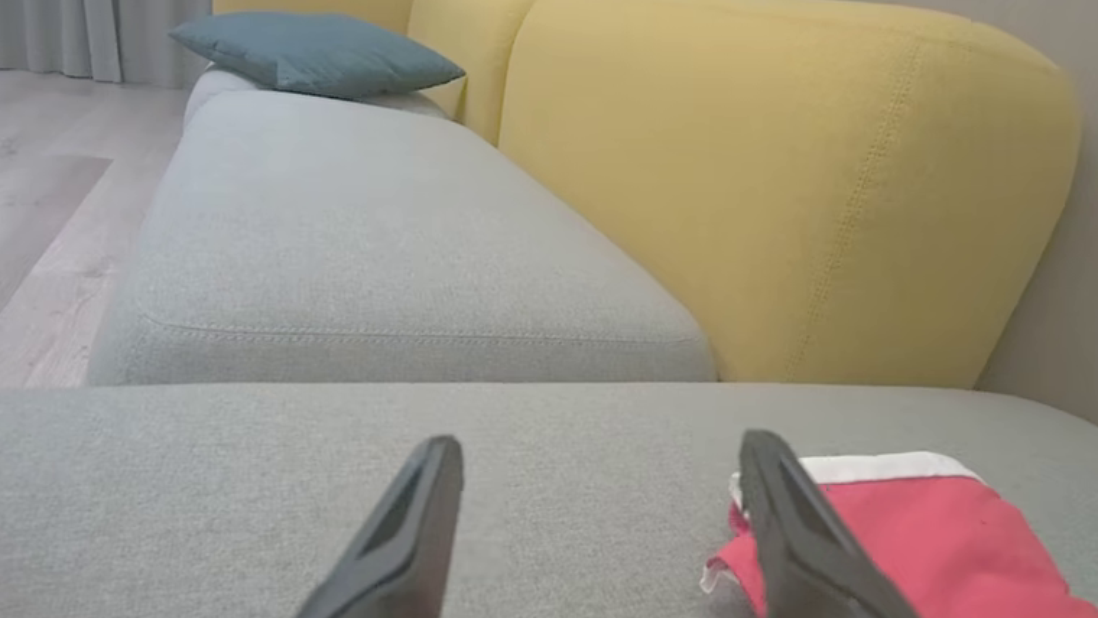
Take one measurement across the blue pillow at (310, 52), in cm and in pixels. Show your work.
Physical span ≈ 65.9 cm
Endpoints: (170, 35), (463, 71)
Span in pixels = √((463 - 170)² + (71 - 35)²) = 295 px
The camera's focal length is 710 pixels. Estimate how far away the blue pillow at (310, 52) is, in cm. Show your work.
Depth = focal length × physical span / span in pixels = 710 × 65.9 / 295 = 158.6 cm
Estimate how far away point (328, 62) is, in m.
1.46
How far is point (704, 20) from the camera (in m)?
0.88
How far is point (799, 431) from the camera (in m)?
0.47
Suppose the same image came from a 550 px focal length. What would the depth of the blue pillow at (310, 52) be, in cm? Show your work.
Depth = focal length × physical span / span in pixels = 550 × 65.9 / 295 = 122.9 cm
